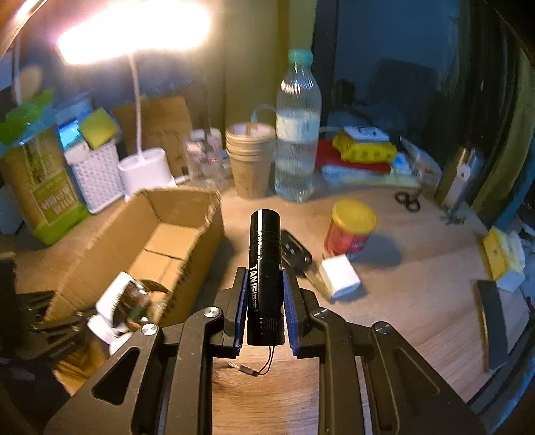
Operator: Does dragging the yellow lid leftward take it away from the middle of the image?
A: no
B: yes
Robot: A
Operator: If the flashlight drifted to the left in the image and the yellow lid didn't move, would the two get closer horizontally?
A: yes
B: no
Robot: B
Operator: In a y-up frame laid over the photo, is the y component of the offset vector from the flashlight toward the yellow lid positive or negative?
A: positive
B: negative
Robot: A
